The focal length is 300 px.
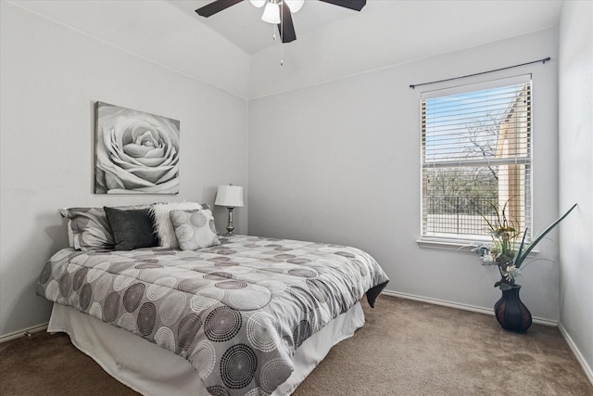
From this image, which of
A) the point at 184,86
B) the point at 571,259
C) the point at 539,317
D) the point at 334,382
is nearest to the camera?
the point at 334,382

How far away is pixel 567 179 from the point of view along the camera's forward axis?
2303mm

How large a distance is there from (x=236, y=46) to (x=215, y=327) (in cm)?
337

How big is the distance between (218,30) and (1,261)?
9.36ft

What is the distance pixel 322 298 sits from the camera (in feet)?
5.78

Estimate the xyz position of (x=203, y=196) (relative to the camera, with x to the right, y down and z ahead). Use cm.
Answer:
(-117, -2, 378)

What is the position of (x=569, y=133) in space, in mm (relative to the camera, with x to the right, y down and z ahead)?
(2047, -487, 2250)

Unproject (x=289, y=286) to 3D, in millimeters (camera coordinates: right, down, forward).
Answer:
(-38, 484, 1650)

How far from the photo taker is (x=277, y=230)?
417 centimetres

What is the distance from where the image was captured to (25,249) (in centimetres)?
235

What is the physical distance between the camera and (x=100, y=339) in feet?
6.45

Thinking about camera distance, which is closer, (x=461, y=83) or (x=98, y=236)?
(x=98, y=236)

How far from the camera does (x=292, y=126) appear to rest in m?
4.05

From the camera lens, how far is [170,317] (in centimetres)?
146

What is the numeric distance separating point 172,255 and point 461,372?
2143 mm

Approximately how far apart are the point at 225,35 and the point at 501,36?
2.78 m

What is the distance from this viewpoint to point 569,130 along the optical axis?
2250mm

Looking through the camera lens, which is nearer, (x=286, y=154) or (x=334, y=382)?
(x=334, y=382)

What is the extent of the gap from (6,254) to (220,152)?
2332mm

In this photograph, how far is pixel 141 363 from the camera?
5.55ft

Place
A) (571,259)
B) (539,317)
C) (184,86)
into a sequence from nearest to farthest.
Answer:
(571,259) → (539,317) → (184,86)

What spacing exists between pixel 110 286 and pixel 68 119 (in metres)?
1.64

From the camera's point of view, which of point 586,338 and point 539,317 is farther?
point 539,317
